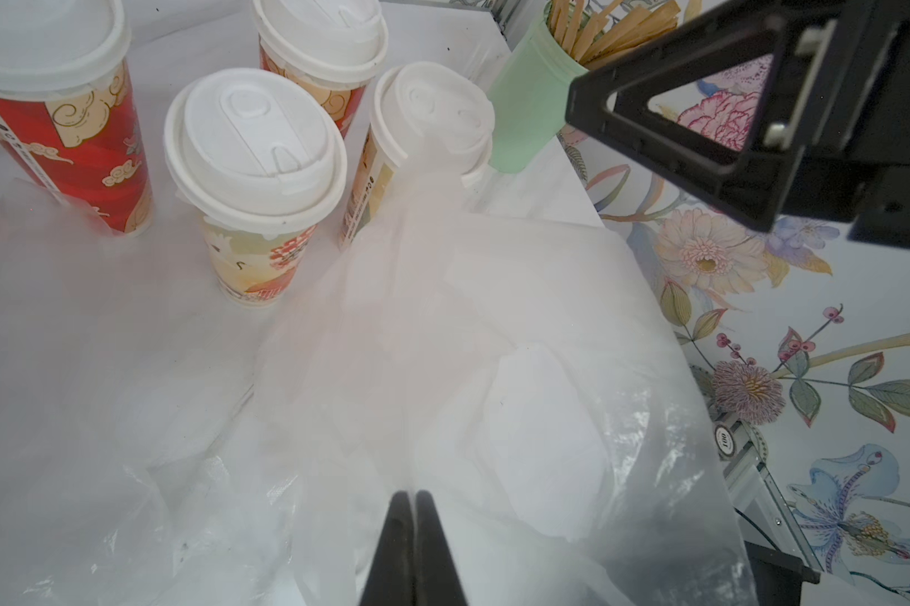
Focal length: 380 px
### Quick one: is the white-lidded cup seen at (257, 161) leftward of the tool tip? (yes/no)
yes

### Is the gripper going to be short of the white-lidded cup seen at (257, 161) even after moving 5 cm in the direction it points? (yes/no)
yes

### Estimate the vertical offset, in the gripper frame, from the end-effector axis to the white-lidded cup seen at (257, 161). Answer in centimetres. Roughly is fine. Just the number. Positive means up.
+6

